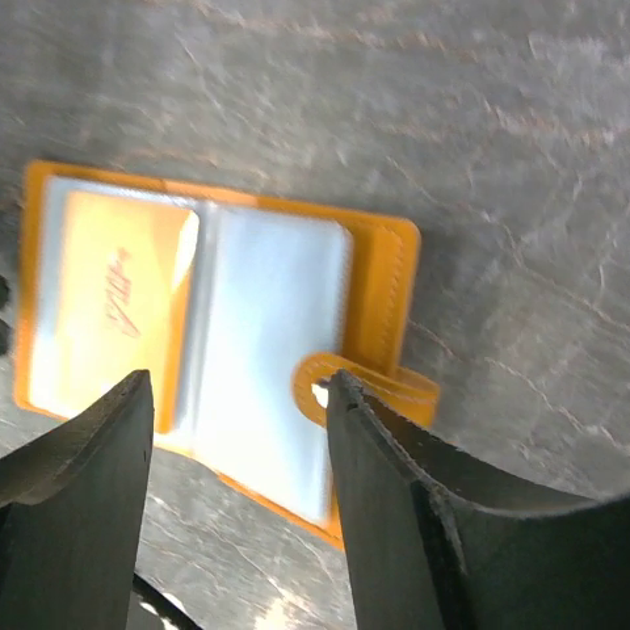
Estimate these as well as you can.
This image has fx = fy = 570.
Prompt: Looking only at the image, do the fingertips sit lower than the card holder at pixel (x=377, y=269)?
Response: yes

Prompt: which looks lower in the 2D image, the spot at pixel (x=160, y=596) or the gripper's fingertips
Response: the spot at pixel (x=160, y=596)

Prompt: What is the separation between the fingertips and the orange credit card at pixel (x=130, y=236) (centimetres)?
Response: about 8.3 centimetres

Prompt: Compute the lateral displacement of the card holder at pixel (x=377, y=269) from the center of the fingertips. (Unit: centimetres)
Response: 4.4 centimetres to the right

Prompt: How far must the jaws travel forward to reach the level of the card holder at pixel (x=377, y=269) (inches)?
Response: about 1.8 inches

